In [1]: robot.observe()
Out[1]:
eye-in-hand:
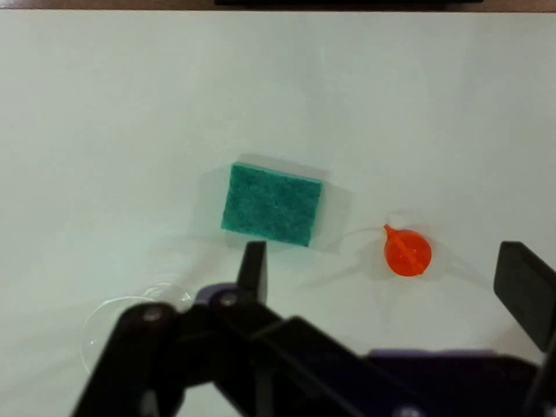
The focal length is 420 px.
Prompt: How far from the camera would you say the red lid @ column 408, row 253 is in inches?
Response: 15

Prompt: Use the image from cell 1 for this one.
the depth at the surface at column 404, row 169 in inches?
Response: 15

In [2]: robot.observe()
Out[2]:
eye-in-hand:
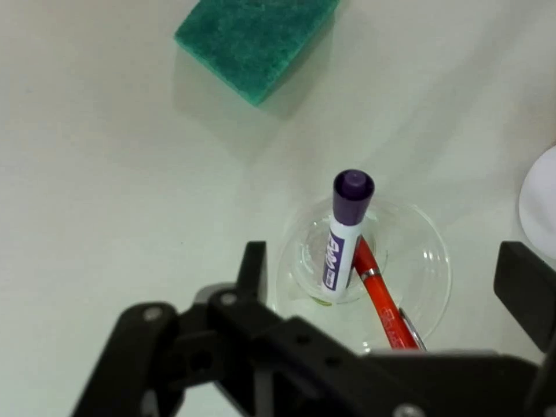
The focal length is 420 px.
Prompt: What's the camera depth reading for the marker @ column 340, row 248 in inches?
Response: 9

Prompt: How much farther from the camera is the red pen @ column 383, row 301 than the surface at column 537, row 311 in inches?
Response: 4

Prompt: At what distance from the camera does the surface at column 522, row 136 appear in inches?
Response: 11

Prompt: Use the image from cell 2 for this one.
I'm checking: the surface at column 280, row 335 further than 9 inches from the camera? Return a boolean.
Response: false

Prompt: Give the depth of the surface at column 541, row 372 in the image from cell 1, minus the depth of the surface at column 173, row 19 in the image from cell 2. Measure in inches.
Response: -7

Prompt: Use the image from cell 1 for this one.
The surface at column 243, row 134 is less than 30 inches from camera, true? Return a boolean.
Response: true

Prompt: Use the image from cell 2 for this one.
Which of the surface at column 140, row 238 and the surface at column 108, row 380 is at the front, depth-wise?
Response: surface at column 108, row 380

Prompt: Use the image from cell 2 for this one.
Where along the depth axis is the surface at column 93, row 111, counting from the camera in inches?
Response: 10

